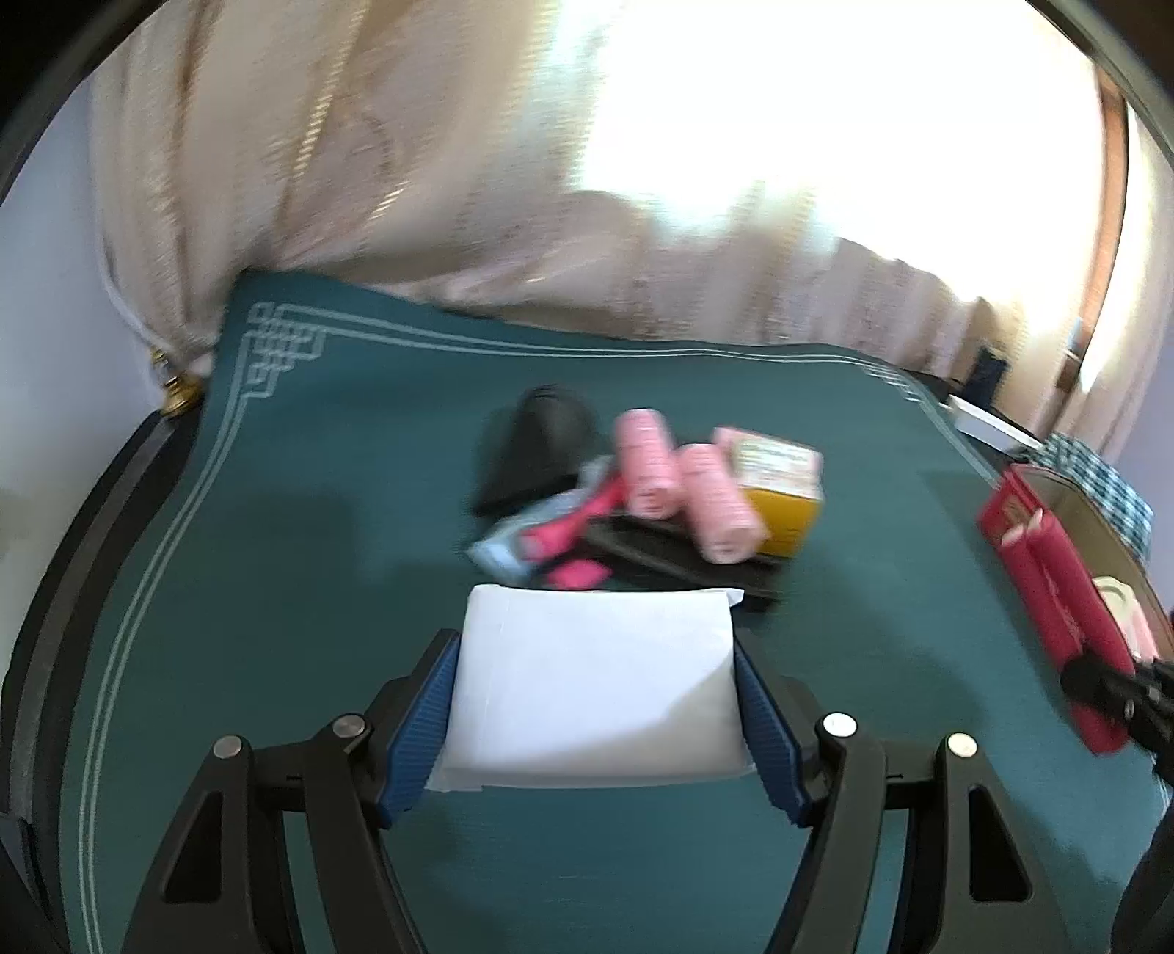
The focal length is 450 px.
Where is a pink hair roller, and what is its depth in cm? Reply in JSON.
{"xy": [727, 528], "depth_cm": 18.8}
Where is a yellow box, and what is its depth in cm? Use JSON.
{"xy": [776, 475], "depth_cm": 22.3}
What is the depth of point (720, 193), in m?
0.312
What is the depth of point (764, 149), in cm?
28.0
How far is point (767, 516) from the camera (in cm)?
22.2
